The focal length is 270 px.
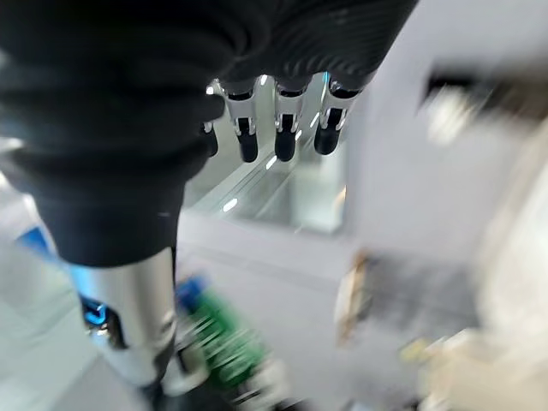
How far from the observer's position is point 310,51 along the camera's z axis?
0.09 metres

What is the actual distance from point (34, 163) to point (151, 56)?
28 millimetres

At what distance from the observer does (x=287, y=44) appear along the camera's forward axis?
0.08 metres

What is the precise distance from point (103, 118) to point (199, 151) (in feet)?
0.07

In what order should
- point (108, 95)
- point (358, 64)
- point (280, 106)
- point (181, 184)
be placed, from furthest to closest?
point (280, 106) > point (358, 64) > point (181, 184) > point (108, 95)

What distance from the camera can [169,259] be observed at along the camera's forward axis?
75 millimetres

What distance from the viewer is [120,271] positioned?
0.211ft

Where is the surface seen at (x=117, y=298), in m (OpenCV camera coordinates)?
(-0.036, 0.020, 0.069)

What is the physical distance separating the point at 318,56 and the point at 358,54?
0.01 metres

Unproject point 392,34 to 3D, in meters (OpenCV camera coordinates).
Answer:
(0.044, -0.060, 0.087)

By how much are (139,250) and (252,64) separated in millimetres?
65

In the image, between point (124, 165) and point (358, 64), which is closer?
point (124, 165)

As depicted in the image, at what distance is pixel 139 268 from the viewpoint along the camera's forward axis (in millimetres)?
66

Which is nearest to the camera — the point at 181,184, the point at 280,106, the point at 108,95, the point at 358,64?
the point at 108,95

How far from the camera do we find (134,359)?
0.08 metres

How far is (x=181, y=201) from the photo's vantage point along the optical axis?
0.239 feet

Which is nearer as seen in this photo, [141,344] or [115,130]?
[115,130]

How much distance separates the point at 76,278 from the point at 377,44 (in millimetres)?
112

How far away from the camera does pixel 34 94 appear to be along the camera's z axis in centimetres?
4.3

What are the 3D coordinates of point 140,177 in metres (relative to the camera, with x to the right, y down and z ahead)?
(-0.024, -0.008, 0.055)

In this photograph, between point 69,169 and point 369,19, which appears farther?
point 369,19

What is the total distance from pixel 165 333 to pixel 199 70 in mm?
75

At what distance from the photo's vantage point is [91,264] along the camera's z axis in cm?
6.1
